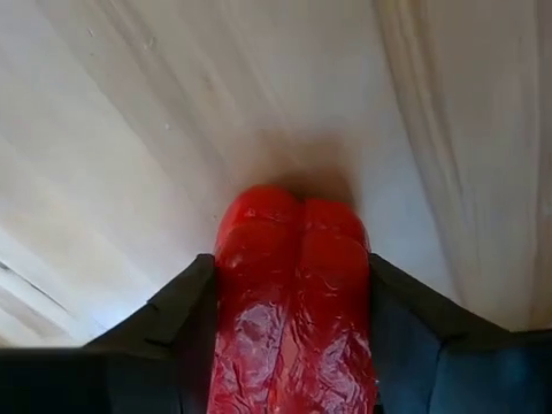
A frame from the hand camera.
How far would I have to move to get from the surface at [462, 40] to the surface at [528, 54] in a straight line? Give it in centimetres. Best guess: 1.6 cm.
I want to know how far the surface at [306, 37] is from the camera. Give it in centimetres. It's about 9.4 cm away.
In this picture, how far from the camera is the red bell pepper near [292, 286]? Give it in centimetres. Around 9.5 cm.
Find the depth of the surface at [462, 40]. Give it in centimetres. It's 9.1 cm away.
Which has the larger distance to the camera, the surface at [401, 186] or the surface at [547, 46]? The surface at [401, 186], I'd say.
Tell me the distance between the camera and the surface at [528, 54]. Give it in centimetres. The camera is 9.2 cm from the surface at [528, 54].
